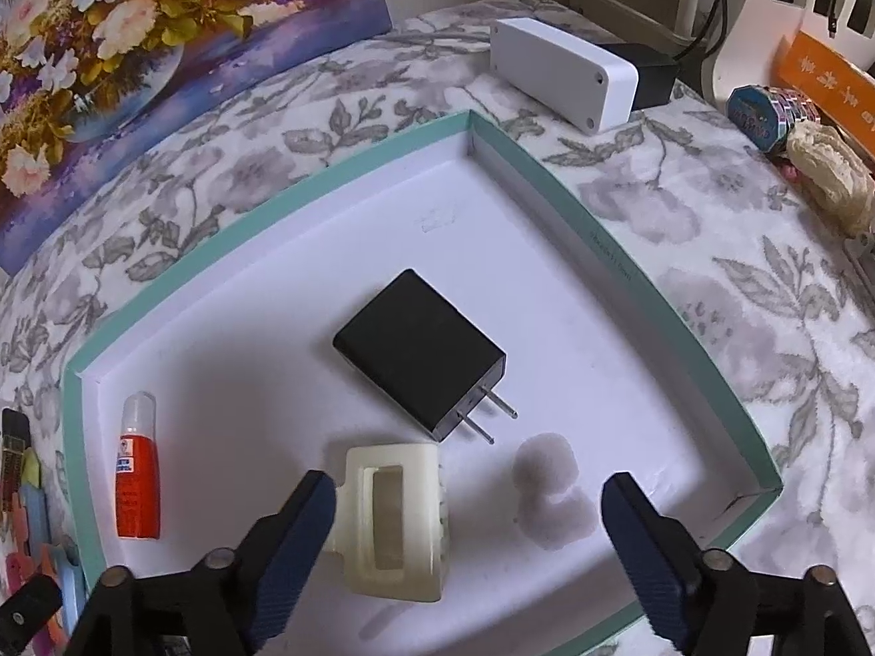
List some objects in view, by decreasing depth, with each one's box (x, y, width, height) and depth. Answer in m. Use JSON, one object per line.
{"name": "black power adapter", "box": [600, 43, 80, 68], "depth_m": 0.203}
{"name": "red glue stick", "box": [115, 392, 45, 147], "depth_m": 0.145}
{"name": "black power adapter", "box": [333, 268, 184, 176], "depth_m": 0.143}
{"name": "cream plastic part", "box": [324, 444, 124, 158], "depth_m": 0.124}

